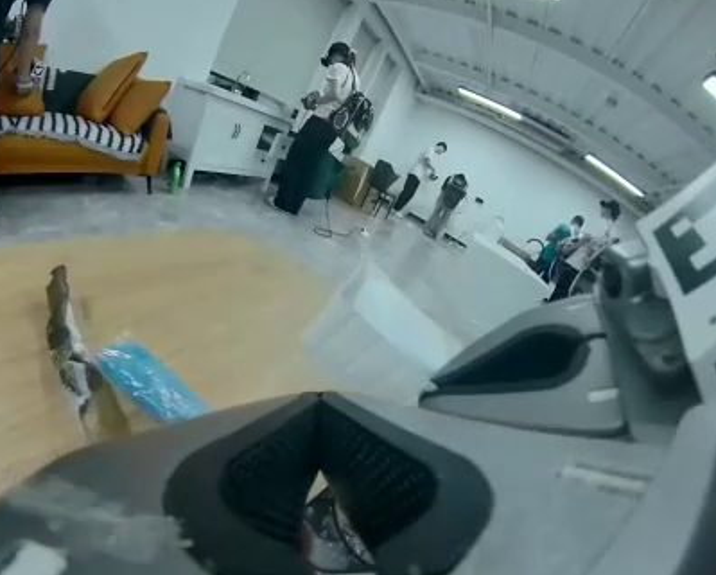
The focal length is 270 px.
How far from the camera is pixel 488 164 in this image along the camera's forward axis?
181.40 inches

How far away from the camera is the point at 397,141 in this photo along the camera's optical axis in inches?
197.62

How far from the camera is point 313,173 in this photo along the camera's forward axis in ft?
7.003

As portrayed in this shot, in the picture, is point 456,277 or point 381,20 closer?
point 456,277

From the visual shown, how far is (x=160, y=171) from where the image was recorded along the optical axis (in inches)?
67.58

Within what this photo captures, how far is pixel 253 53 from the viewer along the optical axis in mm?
1907

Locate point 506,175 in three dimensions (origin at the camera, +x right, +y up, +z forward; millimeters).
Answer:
(2803, 1993, 4561)

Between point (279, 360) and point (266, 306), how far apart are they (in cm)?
11.2

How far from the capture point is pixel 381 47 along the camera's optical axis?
10.497ft

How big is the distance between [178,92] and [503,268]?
114.11 inches

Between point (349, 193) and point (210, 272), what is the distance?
372.0cm

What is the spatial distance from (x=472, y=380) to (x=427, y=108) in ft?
19.171

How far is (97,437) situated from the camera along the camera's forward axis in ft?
0.513

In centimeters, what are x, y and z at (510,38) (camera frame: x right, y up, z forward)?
(191.1, 279.0, 227.0)

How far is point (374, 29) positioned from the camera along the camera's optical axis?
2.842m

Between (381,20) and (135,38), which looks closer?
(135,38)

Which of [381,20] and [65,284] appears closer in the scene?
[65,284]

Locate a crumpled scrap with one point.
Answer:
(331, 532)
